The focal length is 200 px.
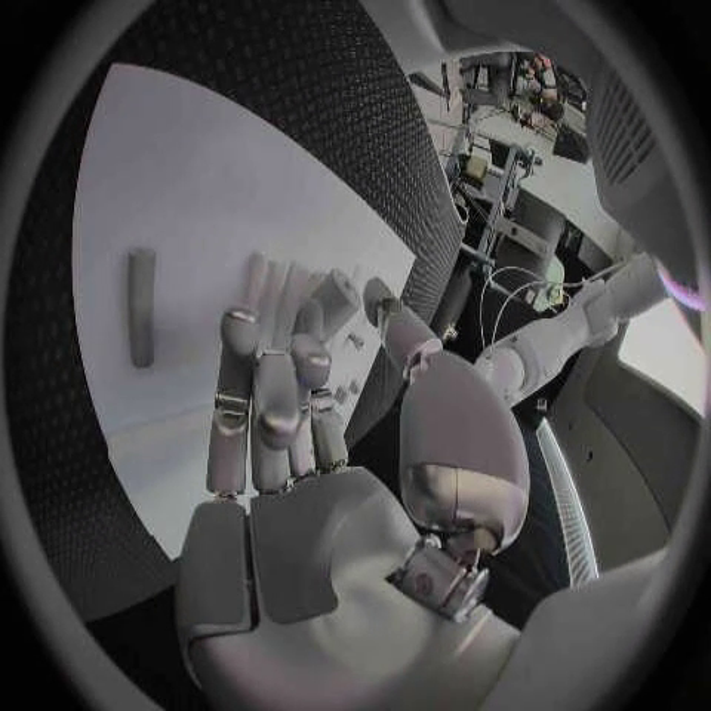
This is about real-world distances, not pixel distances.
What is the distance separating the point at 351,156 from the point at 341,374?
219 millimetres

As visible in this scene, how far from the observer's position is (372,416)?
2.041ft

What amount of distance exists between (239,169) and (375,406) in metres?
0.565

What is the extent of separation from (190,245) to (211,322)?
0.044 metres

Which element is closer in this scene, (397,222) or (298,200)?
(298,200)

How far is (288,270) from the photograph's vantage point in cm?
14.6

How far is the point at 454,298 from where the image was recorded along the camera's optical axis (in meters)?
1.317

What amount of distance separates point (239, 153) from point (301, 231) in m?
0.067

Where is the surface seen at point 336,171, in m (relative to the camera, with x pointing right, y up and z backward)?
(-0.011, 0.122, -0.138)

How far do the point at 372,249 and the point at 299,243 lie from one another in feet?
0.339

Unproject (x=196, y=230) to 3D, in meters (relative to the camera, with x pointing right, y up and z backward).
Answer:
(-0.086, 0.056, -0.083)

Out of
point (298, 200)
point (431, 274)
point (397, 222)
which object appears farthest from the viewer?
point (431, 274)

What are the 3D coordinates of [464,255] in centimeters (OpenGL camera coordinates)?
(75.7, 52.9, -113.4)

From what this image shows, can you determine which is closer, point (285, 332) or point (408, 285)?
point (285, 332)

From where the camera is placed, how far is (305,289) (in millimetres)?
170

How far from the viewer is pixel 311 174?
0.121 m

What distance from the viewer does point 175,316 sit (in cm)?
9.3

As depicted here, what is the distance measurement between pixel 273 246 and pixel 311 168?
2.15 inches

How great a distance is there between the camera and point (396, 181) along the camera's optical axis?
0.657 feet

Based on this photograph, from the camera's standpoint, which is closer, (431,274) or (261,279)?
(261,279)

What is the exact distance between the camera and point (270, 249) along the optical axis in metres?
0.127

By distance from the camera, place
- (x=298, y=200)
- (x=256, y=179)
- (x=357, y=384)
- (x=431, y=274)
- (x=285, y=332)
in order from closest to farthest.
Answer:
1. (x=256, y=179)
2. (x=298, y=200)
3. (x=285, y=332)
4. (x=357, y=384)
5. (x=431, y=274)

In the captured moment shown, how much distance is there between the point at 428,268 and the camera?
16.45 inches
